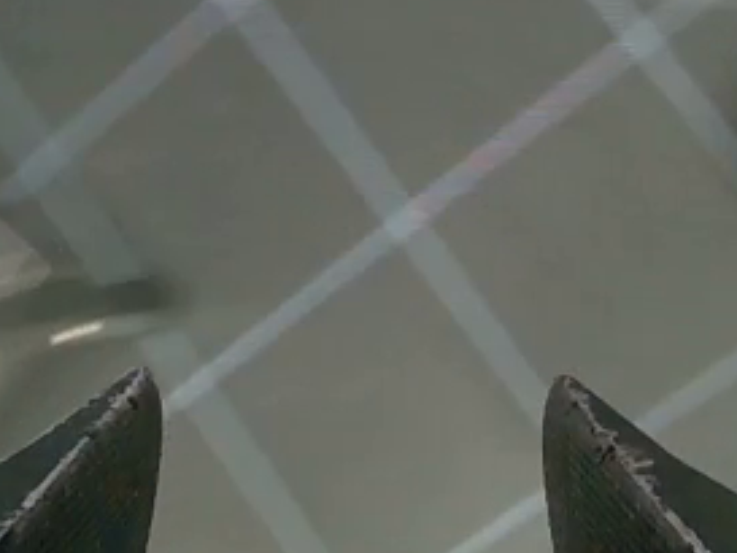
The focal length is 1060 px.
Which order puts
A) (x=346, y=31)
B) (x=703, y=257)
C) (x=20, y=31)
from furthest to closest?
1. (x=20, y=31)
2. (x=346, y=31)
3. (x=703, y=257)

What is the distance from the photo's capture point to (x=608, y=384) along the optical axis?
1.215 feet

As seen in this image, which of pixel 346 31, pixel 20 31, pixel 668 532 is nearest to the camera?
pixel 668 532

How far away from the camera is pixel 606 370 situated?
0.371 meters

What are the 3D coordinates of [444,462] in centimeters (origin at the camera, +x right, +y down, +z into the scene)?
(2.7, 6.8, 38.4)

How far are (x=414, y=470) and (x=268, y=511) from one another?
0.194 feet

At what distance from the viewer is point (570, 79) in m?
0.373

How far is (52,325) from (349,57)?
5.75 inches

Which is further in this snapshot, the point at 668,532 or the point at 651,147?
the point at 651,147

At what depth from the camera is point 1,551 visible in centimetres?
8.7

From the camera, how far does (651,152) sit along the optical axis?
1.202ft

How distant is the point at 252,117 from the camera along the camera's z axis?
402 millimetres

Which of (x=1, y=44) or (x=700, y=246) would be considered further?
(x=1, y=44)

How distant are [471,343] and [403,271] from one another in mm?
36

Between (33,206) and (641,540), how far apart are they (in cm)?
36.7

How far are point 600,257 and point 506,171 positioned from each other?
0.149ft

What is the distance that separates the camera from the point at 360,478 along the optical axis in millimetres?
392

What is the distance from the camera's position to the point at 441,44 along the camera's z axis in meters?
0.384

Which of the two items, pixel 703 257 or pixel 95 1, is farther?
pixel 95 1

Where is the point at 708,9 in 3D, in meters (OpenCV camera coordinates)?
(0.117, -0.092, 0.362)

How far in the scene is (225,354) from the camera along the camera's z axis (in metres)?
0.405

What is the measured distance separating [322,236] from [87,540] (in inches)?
11.35

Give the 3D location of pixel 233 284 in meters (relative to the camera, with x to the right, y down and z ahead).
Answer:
(-0.051, 0.003, 0.404)
